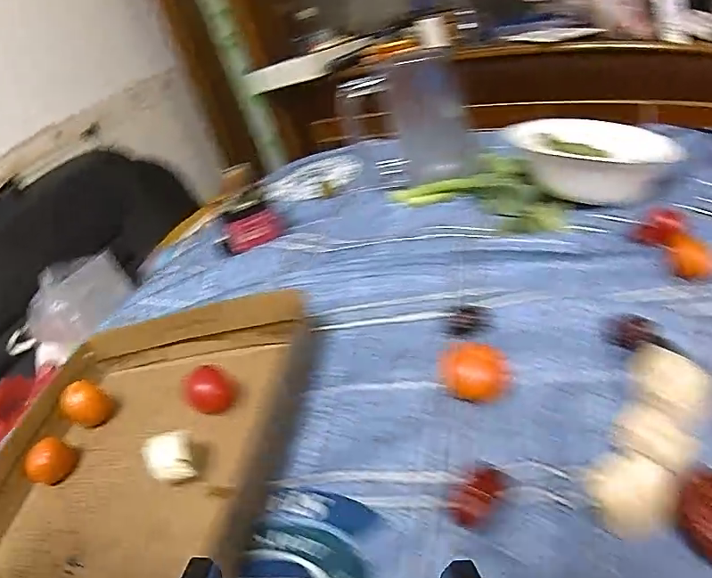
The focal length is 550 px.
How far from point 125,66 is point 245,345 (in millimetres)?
1532

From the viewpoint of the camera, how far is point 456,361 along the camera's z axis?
0.28 m

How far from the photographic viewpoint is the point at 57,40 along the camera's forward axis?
1346 mm

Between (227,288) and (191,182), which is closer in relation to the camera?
(227,288)

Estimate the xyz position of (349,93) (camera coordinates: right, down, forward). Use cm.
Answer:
(-0.4, -19.8, 52.7)

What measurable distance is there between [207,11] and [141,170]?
545 millimetres

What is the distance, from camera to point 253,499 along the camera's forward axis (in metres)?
0.25

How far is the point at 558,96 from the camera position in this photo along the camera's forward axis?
3.119ft

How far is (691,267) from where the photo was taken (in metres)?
0.32

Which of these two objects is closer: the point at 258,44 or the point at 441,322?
the point at 441,322

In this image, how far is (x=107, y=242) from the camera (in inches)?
49.48

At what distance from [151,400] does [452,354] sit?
218mm

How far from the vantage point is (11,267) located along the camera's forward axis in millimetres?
1078

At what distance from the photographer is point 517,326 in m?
0.33

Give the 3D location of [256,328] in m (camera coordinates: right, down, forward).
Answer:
(-0.070, 0.027, 0.381)

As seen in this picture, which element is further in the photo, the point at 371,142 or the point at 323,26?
the point at 323,26

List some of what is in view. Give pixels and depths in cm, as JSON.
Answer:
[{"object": "red tomato", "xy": [209, 387], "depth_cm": 32.1}, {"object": "white bowl", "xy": [600, 158], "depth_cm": 40.0}, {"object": "shallow cardboard tray", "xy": [283, 386], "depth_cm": 30.0}]

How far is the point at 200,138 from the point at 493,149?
1.36 metres
